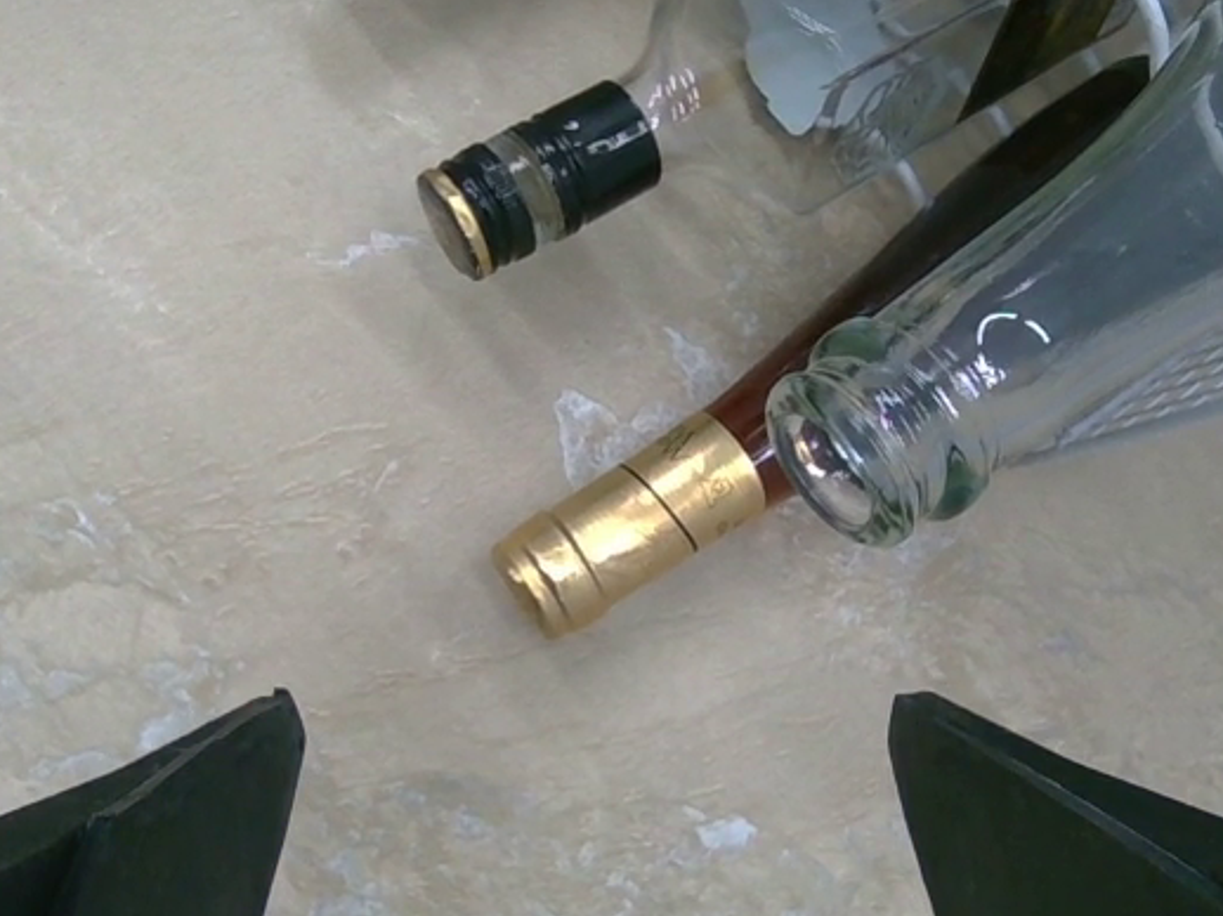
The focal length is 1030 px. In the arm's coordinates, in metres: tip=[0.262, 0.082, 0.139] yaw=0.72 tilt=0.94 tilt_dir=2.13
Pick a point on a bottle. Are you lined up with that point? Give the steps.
Bottle: pixel (700, 482)
Going straight down, the gripper lands at: (487, 686)
Offset right in the picture: about 0.044 m
Offset up in the picture: about 0.049 m
Picture right, in the arm's axes = (cos(yaw), sin(yaw)) = (cos(0.72), sin(0.72)) = (0.752, 0.659)
Picture up, in the arm's axes = (-sin(yaw), cos(yaw)) = (-0.659, 0.752)
Move = offset right * picture right + offset up * picture up = 0.044 * (0.752, 0.659) + 0.049 * (-0.659, 0.752) = (0.001, 0.066) m
Goal = tip + move = (0.262, 0.082) + (0.001, 0.066) = (0.263, 0.148) m
Length of the move = sqrt(0.001^2 + 0.066^2) = 0.066 m
Lined up (within 0.02 m)? 0.066 >= 0.02, so no
